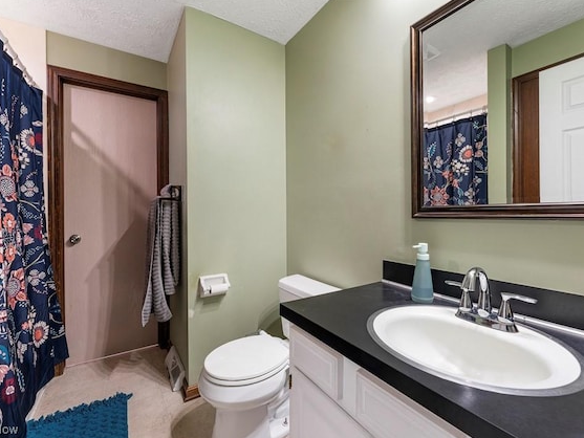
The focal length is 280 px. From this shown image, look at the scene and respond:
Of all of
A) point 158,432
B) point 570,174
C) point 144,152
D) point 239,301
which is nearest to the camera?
point 570,174

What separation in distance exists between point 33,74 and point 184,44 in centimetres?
104

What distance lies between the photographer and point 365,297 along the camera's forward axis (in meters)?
1.04

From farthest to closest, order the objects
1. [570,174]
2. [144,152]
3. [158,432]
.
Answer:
[144,152], [158,432], [570,174]

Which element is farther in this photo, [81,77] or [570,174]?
[81,77]

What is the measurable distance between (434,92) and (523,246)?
24.9 inches

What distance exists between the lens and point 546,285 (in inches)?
31.7

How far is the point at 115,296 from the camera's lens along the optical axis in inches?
84.4

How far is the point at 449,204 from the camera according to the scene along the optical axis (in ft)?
3.38

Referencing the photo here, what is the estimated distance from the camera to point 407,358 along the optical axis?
0.62 m

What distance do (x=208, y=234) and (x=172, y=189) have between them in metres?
0.37

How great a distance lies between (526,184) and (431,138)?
365mm

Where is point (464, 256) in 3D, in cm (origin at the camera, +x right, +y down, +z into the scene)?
(61, 13, 99)

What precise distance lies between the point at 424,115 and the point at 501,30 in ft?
1.07

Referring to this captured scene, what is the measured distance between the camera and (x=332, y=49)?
153cm

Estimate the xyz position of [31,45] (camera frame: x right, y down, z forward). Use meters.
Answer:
(-1.65, -1.10, 1.81)

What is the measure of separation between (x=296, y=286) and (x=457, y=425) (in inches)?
43.4

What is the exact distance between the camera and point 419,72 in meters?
1.10

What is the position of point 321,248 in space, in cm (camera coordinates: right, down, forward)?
(17, 17, 164)

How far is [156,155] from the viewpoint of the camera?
2.23 metres

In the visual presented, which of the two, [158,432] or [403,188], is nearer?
[403,188]

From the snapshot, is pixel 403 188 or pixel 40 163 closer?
pixel 403 188

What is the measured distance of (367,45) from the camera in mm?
1331
